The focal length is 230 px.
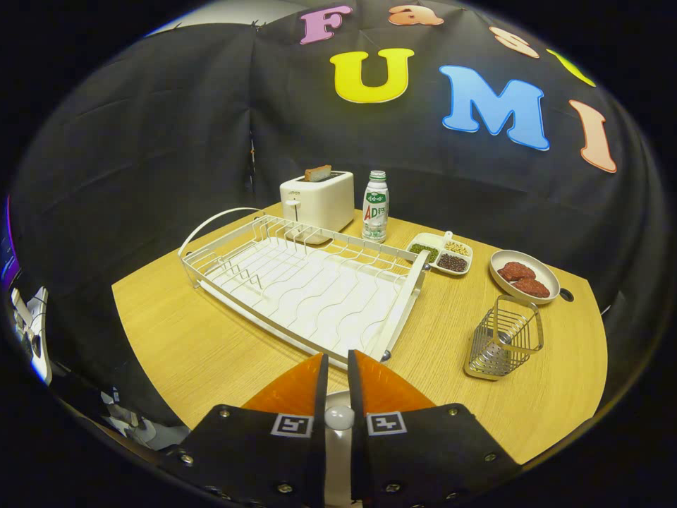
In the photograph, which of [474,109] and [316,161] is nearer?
[474,109]

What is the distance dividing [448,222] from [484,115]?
419 millimetres

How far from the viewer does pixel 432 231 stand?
636 mm

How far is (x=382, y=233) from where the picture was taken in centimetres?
54.4

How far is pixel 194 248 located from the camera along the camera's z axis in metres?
0.536

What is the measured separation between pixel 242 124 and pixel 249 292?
2.874 ft

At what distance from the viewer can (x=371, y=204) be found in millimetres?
504

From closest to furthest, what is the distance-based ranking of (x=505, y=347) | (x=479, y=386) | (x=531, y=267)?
(x=505, y=347) < (x=479, y=386) < (x=531, y=267)

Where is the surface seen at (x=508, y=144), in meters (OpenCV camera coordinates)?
(0.475, -0.364, 0.445)

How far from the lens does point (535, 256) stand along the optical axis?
0.540 metres

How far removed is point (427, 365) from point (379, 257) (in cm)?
28.2

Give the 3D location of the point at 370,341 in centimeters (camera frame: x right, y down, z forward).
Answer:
(4.3, 13.6, 28.9)

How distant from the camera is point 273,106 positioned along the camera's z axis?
74.3 cm

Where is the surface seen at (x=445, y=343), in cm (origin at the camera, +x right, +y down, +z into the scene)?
(15.7, 15.0, 28.9)

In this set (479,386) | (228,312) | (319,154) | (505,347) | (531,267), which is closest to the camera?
(505,347)

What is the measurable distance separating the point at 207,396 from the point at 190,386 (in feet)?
0.112

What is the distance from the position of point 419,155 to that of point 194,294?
0.716 meters

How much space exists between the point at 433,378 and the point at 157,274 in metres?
0.609

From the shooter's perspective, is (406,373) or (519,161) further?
(519,161)

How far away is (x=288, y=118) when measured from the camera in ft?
2.457

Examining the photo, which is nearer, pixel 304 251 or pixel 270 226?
pixel 304 251

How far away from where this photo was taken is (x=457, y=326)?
1.044ft

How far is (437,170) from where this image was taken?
0.608 metres
